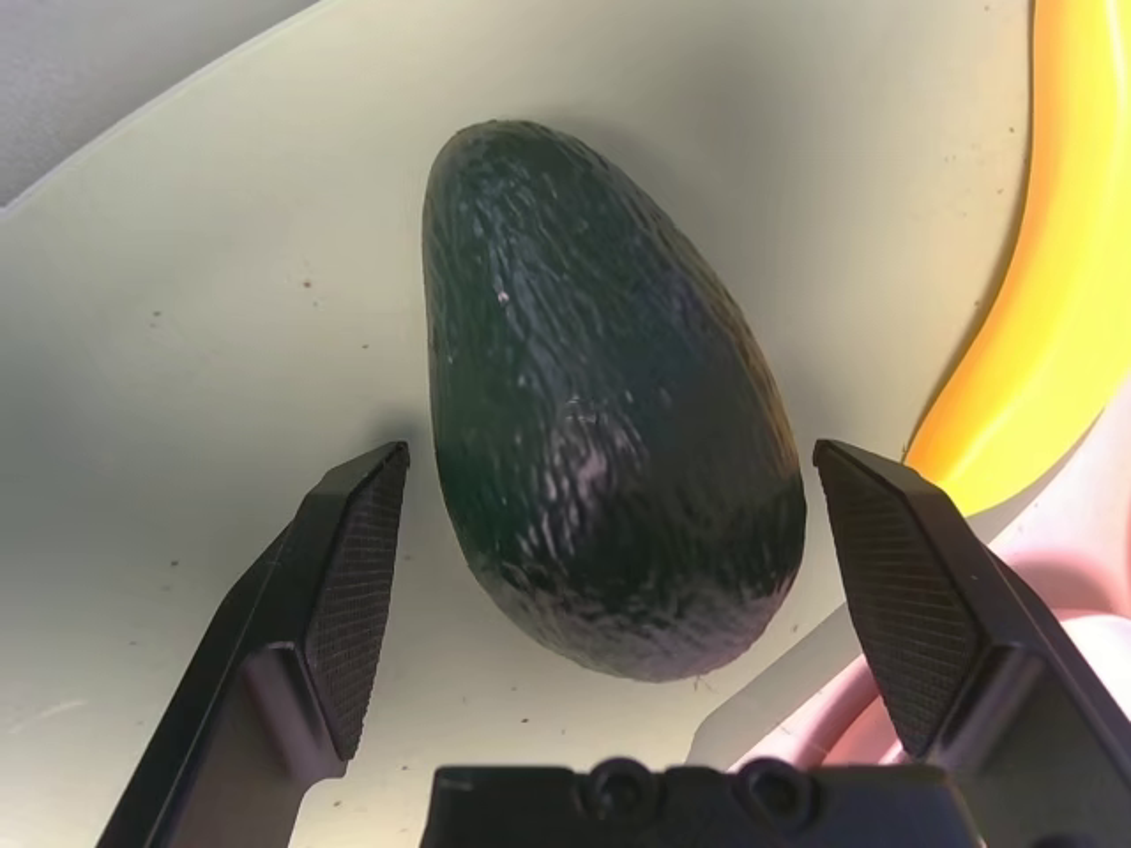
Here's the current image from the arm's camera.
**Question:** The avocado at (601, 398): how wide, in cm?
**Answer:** 5.4 cm

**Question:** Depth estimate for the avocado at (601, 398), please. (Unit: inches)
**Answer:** 3.8 in

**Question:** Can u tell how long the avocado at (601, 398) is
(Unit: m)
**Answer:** 0.092 m

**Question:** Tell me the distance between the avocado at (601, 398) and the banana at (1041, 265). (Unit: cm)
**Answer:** 15.2 cm

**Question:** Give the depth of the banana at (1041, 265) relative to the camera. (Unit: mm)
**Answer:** 180 mm

